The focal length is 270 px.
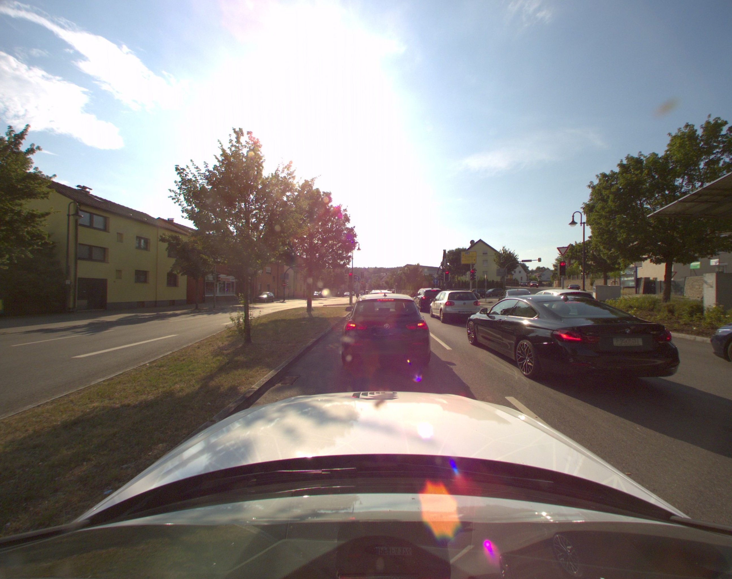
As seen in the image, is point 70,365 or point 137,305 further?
point 137,305

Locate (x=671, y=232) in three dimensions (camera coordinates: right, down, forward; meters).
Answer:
(14.08, -2.54, 12.82)

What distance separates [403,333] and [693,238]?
17.5 meters

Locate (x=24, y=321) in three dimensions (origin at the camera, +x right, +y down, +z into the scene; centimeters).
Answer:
(-1762, 167, 1391)

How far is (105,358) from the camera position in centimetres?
633

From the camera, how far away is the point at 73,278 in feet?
57.2

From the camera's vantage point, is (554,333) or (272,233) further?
(272,233)

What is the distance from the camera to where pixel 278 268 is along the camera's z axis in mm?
53678

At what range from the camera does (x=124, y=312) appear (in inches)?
771

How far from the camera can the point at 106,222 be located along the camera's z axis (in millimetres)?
19779

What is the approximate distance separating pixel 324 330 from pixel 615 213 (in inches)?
563

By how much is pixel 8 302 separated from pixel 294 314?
15.0 metres

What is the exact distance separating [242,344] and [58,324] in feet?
44.0

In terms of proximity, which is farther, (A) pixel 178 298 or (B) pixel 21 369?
(A) pixel 178 298

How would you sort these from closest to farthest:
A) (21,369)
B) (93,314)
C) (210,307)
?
(21,369) < (93,314) < (210,307)

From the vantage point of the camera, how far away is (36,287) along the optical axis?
51.9 feet

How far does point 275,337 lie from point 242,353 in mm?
2131

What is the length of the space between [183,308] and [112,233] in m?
7.62

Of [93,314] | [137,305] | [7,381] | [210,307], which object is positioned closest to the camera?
[7,381]

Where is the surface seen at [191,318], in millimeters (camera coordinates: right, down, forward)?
(-10657, 1779, 16196)

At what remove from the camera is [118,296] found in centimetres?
2060

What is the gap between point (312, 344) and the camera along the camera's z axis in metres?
7.32

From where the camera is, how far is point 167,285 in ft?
85.2
